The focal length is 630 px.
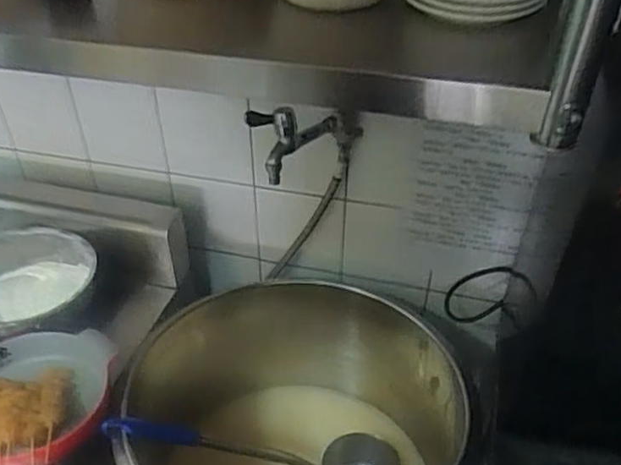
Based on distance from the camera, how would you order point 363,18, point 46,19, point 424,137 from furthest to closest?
point 424,137, point 46,19, point 363,18

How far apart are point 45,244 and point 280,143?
450 mm

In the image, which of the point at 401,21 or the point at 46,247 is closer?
the point at 401,21

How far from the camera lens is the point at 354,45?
0.766 meters

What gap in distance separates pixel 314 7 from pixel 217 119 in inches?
10.69

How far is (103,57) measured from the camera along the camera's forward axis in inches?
25.36

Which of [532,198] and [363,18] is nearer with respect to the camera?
[363,18]

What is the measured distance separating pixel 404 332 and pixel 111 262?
1.612 feet

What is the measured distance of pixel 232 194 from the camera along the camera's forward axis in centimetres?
104.6

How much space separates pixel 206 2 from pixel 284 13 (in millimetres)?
97

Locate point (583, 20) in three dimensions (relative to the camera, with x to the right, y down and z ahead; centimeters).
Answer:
(20.6, -15.7, 51.6)

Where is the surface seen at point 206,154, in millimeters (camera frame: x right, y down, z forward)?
(-162, -116, 996)

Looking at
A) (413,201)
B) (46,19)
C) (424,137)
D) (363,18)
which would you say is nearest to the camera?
(363,18)

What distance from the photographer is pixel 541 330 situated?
0.701 meters

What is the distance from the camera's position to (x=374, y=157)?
965 mm

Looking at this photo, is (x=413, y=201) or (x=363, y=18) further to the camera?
(x=413, y=201)

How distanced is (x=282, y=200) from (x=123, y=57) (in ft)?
1.446

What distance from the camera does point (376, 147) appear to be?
37.48 inches

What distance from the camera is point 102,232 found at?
1.011m

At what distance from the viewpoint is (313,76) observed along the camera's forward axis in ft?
1.922

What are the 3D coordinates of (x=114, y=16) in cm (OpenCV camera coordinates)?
(-23.0, -24.6, 77.2)

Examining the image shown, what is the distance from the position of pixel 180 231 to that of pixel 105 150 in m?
0.201

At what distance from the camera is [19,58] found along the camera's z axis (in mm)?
679
